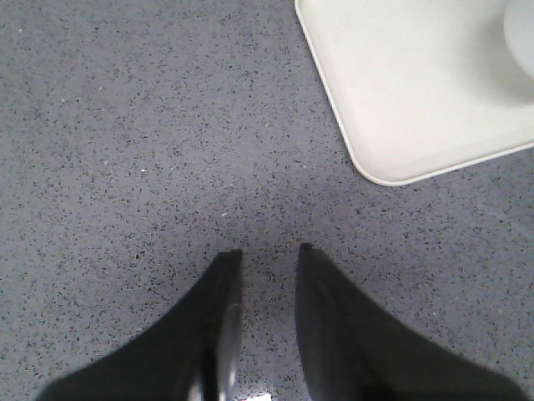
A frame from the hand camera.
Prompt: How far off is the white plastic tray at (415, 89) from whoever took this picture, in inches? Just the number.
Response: 14.3

